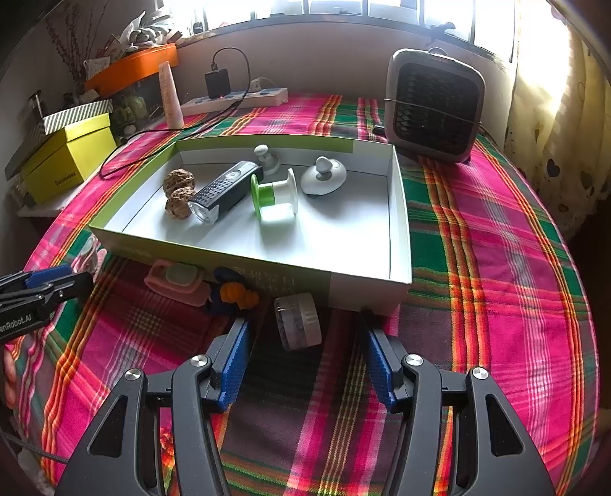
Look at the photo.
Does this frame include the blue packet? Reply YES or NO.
NO
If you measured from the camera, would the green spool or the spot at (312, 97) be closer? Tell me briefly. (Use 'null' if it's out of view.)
The green spool, by the look of it.
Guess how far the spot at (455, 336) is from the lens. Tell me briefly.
Depth: 11.4 centimeters.
